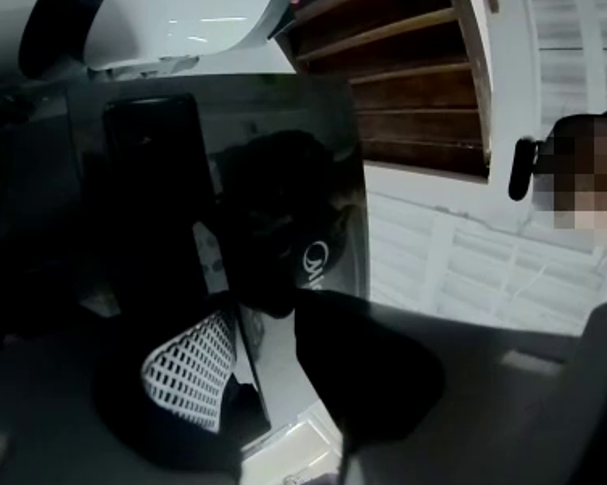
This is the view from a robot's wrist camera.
does point (417, 244) sit closer to the lens than point (438, 94) does
Write 1 for yes and 0 for no.
0
point (433, 153) or point (356, 34) nearer to camera
point (356, 34)
Of point (445, 20) and point (419, 128), which sits deeper in the scene?
point (419, 128)
How far would I have to move to get from point (445, 20) to point (406, 99) in a straight line?
0.58 metres
